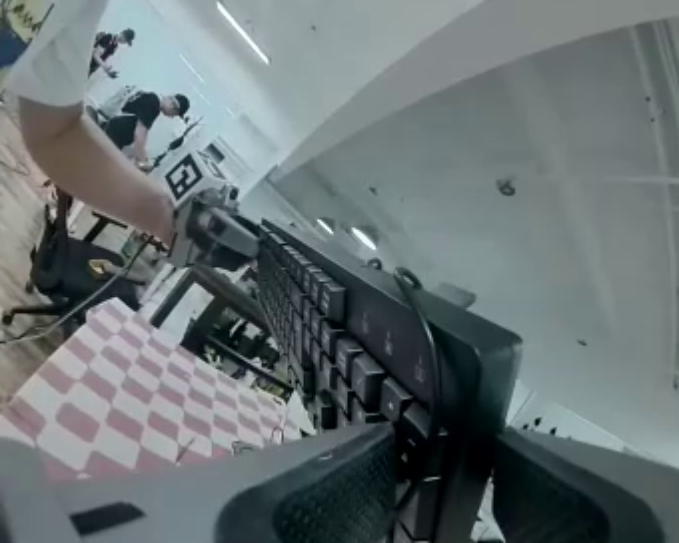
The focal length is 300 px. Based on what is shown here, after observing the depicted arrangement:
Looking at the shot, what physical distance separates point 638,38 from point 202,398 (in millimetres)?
2757

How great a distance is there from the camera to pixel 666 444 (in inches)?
105.27

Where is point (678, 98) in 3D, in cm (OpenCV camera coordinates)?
(188.8, -112.1, 91.3)

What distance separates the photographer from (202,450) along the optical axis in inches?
28.86

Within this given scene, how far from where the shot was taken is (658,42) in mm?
835

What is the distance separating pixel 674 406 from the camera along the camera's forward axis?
284.8 centimetres

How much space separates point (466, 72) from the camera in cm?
96.5

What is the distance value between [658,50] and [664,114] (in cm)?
46.3

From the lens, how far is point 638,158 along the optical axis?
5.205ft

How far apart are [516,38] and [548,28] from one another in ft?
0.399

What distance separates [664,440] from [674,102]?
18.385 feet

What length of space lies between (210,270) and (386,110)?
1.247m

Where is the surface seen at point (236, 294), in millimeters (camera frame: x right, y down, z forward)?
(-416, 90, 1278)

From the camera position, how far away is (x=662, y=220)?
162.2 centimetres

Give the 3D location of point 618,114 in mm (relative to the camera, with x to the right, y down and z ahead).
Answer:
(2022, -1291, 1520)

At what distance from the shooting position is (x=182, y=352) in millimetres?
1105

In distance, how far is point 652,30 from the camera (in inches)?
33.11
